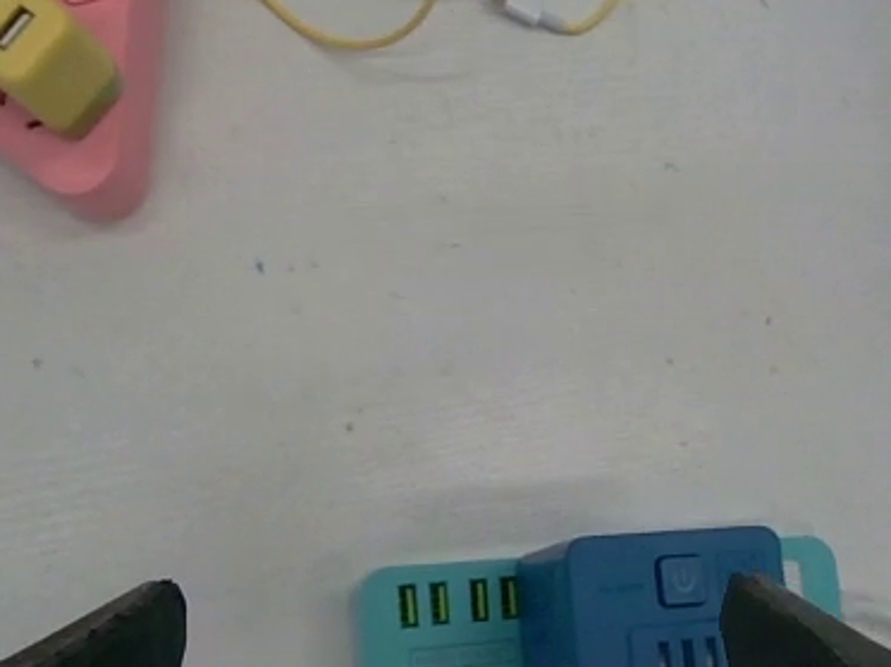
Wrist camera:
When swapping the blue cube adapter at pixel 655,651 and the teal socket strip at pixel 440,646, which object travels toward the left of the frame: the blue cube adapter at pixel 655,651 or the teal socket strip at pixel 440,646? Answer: the blue cube adapter
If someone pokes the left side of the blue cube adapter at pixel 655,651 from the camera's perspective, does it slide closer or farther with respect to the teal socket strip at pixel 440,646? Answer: farther
